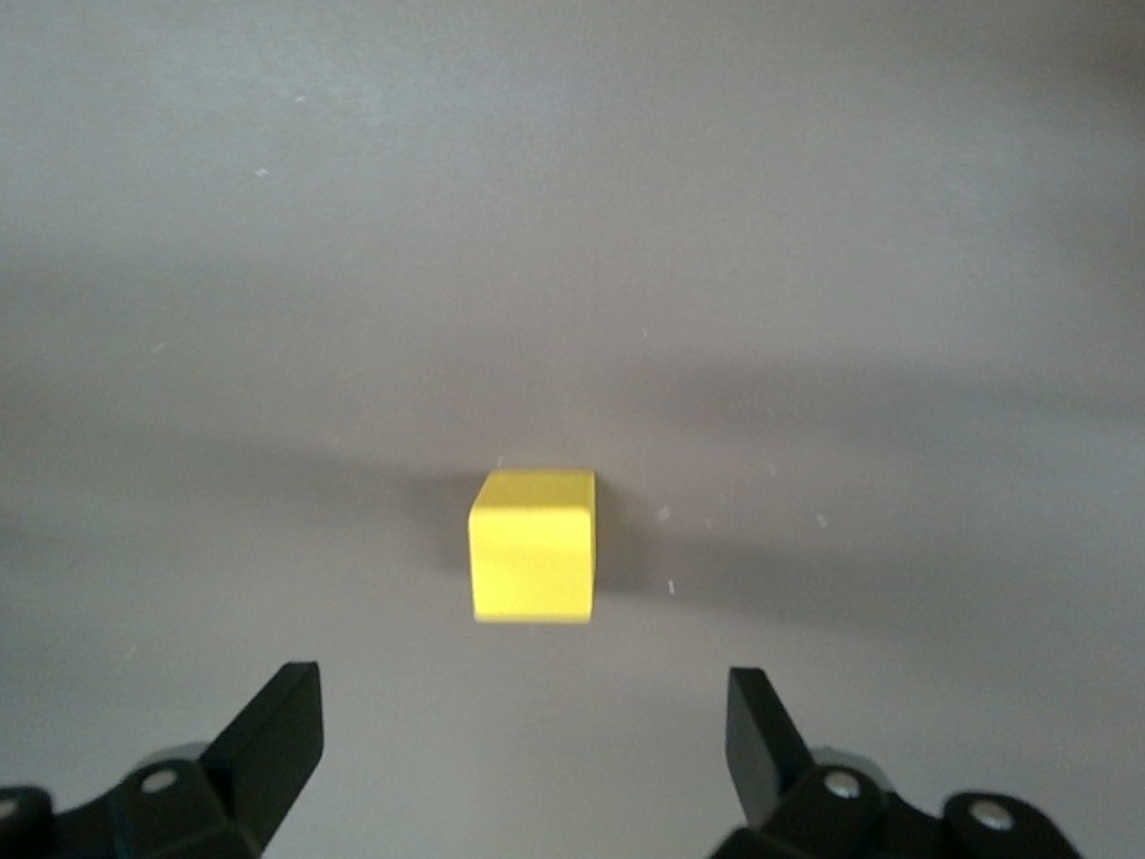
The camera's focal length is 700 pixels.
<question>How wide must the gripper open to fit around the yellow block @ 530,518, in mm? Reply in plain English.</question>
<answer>The yellow block @ 530,518 has a width of 49 mm.</answer>
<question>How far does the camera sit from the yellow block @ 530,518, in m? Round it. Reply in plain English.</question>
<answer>The yellow block @ 530,518 sits 0.27 m from the camera.</answer>
